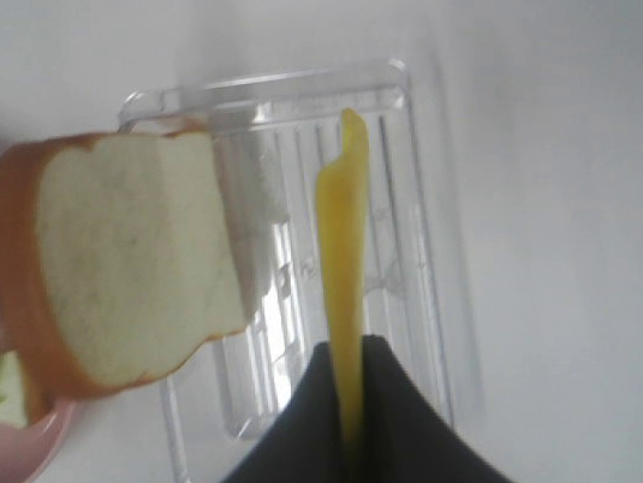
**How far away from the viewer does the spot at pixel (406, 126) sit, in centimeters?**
The camera is 30.6 centimeters from the spot at pixel (406, 126).

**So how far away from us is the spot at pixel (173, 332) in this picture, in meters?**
The spot at pixel (173, 332) sits about 0.250 meters away.

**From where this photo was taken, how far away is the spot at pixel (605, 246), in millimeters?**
The camera is 295 millimeters from the spot at pixel (605, 246).

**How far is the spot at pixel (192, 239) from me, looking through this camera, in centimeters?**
It's about 27.3 centimeters away.

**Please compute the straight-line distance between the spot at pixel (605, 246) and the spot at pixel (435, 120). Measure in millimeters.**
About 105 millimeters.

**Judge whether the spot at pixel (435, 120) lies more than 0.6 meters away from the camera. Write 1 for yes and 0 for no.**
0

